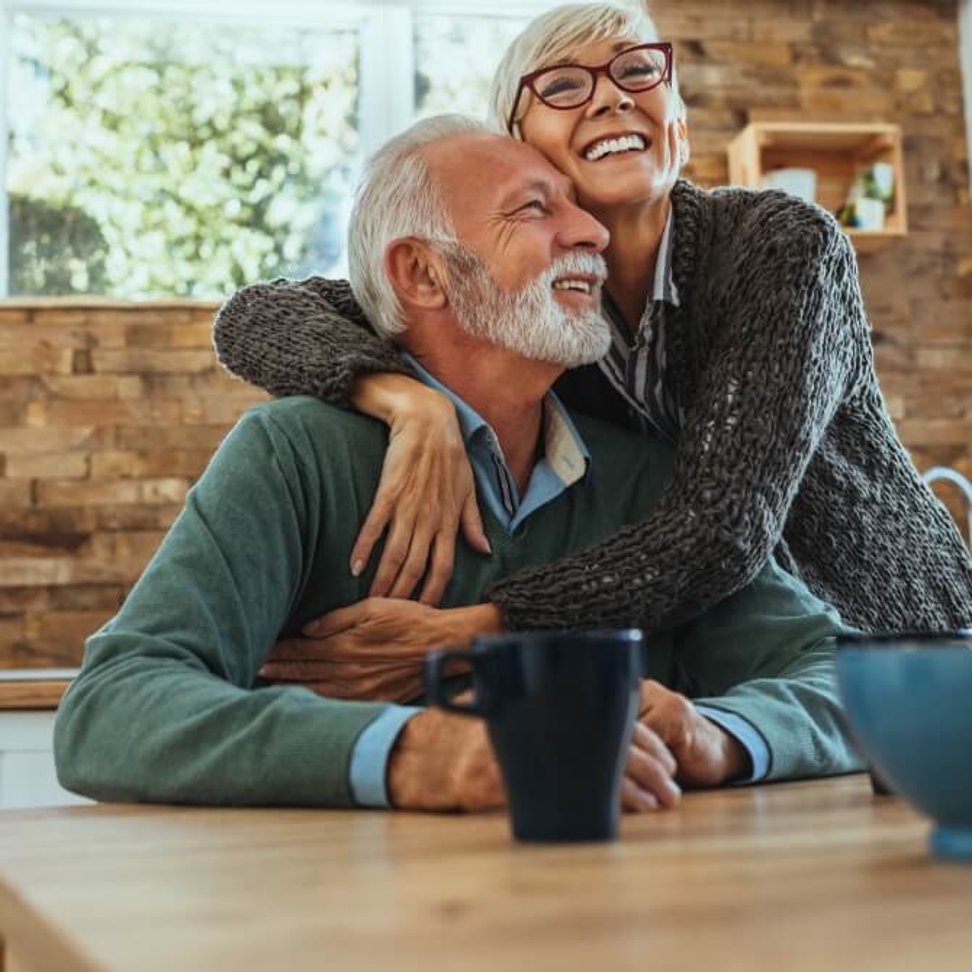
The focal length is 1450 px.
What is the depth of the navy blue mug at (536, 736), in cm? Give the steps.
Edge pixels: (427, 701), (639, 701)
True size ≈ 10.6 cm
Size in the image = 639 - 427 = 212 px
Depth = focal length × true size / size in the image = 1450 × 10.6 / 212 = 72.5 cm
